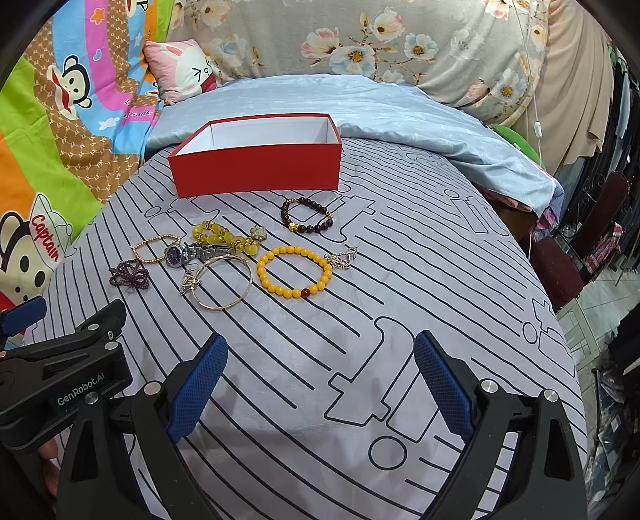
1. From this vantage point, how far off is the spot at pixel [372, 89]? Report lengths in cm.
It's 82.9 cm away.
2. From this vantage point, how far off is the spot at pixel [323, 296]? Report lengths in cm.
It's 20.8 cm away.
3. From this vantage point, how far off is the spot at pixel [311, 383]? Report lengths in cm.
It's 15.7 cm away.
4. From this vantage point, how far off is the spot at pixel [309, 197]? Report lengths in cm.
It's 30.0 cm away.
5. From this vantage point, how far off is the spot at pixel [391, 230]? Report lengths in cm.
It's 26.8 cm away.
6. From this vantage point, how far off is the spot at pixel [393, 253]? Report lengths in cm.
It's 24.3 cm away.
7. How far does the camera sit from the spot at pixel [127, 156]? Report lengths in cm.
Depth: 39.3 cm.
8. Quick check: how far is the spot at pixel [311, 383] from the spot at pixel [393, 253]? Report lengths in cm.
I get 15.0 cm.
